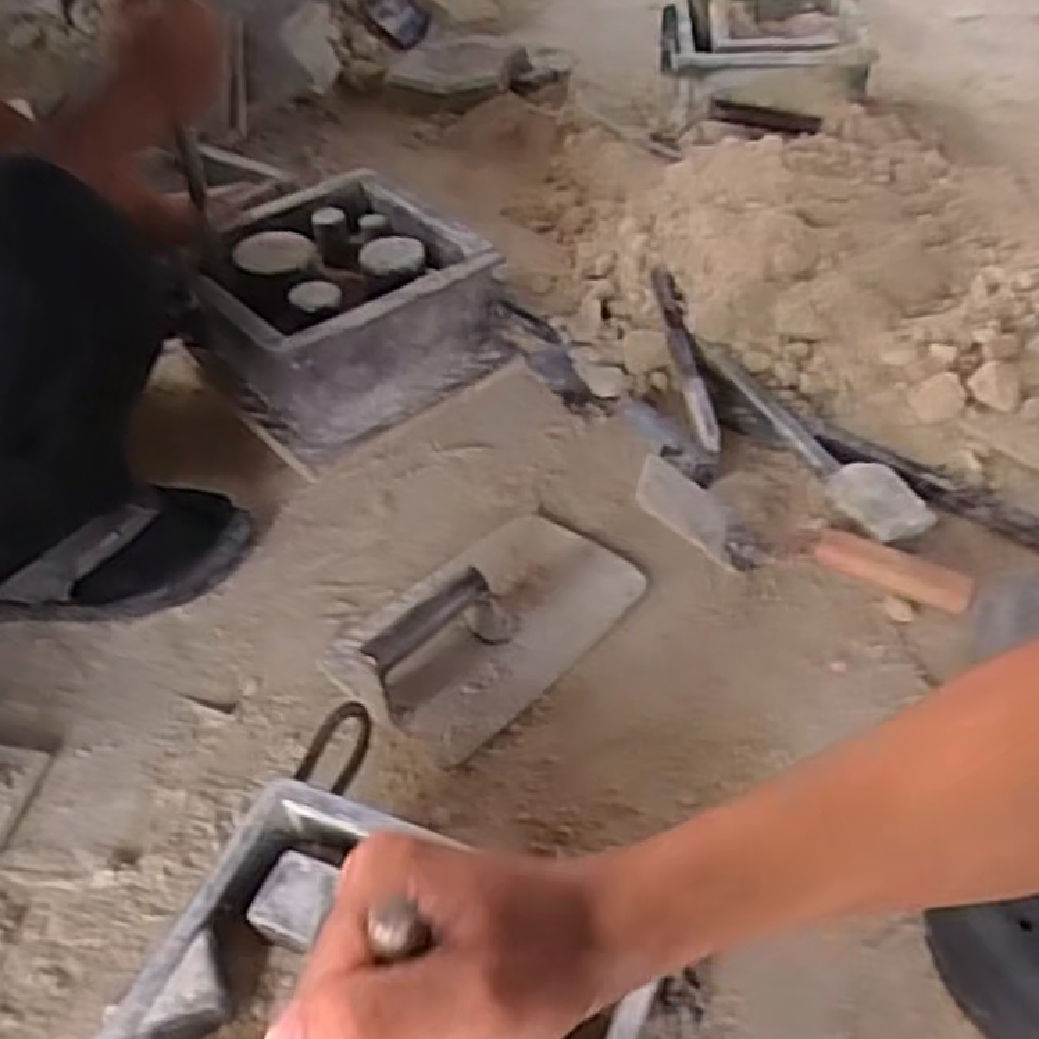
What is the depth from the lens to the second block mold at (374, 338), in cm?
99.9
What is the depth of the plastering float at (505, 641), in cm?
78.2
